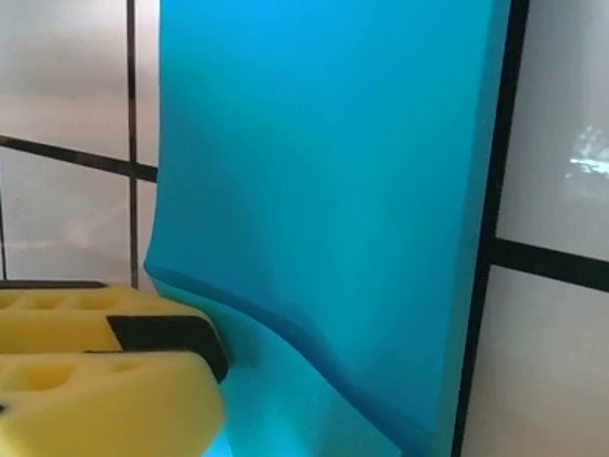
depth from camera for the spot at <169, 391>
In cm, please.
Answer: 10.5
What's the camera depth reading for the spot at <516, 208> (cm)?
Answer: 8.7
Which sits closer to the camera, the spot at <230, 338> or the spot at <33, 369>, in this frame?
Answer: spot at <33, 369>
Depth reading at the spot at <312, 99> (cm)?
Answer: 10.9
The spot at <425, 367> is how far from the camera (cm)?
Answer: 9.2
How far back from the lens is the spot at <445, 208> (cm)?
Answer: 9.0
